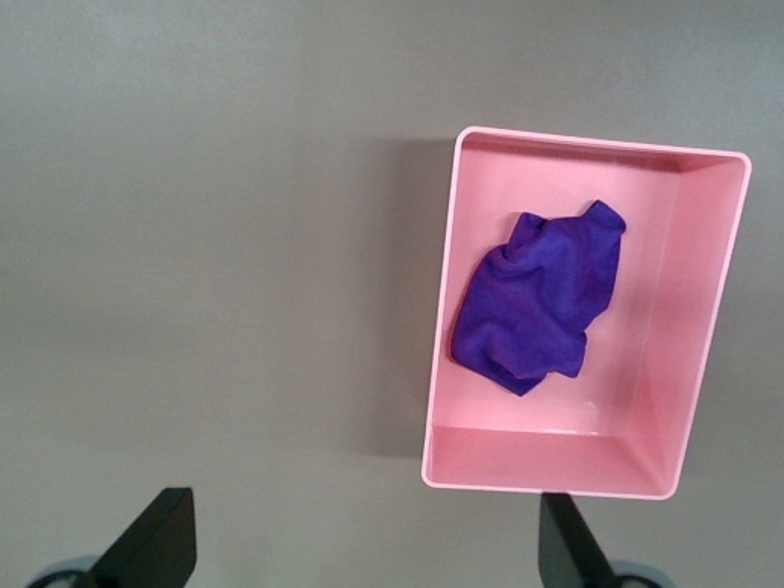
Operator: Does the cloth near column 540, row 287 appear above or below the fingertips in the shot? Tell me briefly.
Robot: The cloth near column 540, row 287 appears above the fingertips in the shot.
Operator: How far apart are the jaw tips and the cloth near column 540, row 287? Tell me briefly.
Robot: My estimate: 42 cm.
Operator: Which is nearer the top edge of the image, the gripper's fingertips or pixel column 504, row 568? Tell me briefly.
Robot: The gripper's fingertips are closer to the top edge than pixel column 504, row 568.
